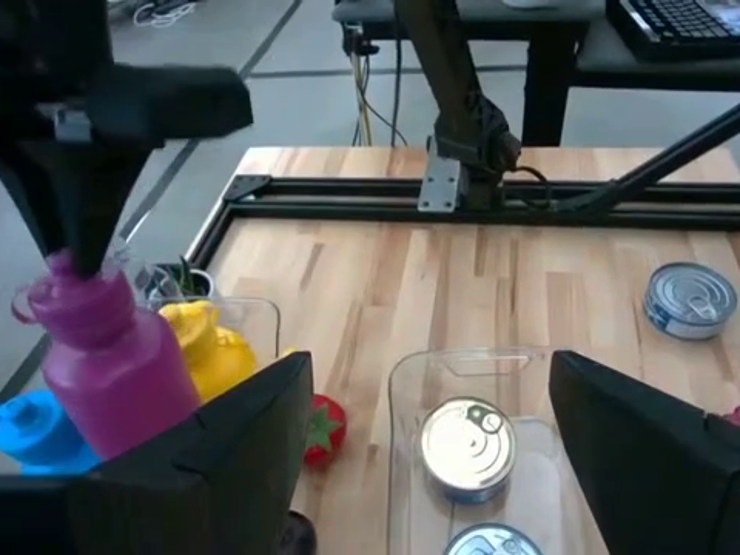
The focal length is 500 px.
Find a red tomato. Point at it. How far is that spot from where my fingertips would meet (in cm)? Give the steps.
Where the fingertips would meet: at (435, 369), depth ≈ 11.0 cm
Red tomato: at (329, 423), depth ≈ 45.1 cm
Forward = object depth - fingertip depth = 45.1 - 11.0 = 34.1 cm
Right of the fingertips ≈ -6.5 cm
Down from the fingertips ≈ 10.8 cm
Distance = √(forward² + right² + down²) = √(34.1² + (-6.5)² + 10.8²) = 36.4 cm
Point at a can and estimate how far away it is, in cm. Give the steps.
Location: (466, 432)
Opposite edges: (467, 396), (467, 503)
Span in pixels = 503 - 396 = 107 px
Actual span ≈ 9.0 cm
Distance from the camera = focal length × actual span / span in pixels = 500 × 9.0 / 107 = 42.1 cm
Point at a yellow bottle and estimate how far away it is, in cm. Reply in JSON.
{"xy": [219, 356], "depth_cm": 40.2}
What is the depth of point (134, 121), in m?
0.192
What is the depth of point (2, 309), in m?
1.960
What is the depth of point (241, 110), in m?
0.224
